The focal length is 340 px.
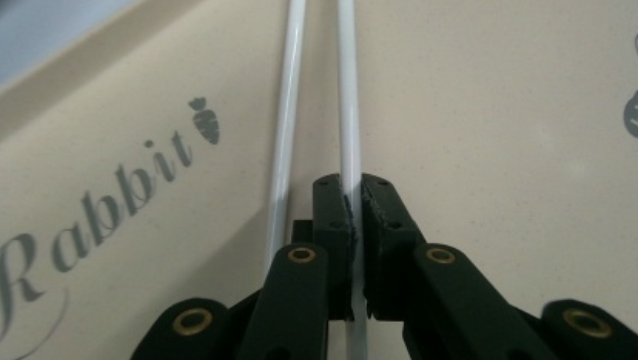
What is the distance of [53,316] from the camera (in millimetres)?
103

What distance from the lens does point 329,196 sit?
8.9cm

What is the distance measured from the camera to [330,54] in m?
0.143

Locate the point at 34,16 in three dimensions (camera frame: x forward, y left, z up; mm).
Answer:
(137, 116, 67)

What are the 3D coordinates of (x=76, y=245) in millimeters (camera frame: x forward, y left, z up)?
(110, 80, -22)

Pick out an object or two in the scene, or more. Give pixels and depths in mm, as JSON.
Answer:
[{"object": "small carrot", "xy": [205, 119], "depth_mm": 128}]

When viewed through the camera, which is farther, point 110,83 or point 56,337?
point 110,83

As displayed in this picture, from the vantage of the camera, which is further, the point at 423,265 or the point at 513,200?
the point at 513,200

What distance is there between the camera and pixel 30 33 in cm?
13.4

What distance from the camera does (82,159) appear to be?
0.118 metres

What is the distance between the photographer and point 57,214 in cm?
11.2

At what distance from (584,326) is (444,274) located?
22 mm

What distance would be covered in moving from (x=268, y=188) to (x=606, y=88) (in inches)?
6.39

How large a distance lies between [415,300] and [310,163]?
0.233 ft

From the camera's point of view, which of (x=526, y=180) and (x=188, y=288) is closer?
(x=188, y=288)

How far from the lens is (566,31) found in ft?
0.535

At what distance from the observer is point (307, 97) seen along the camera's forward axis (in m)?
0.136

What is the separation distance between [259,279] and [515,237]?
9.7 centimetres
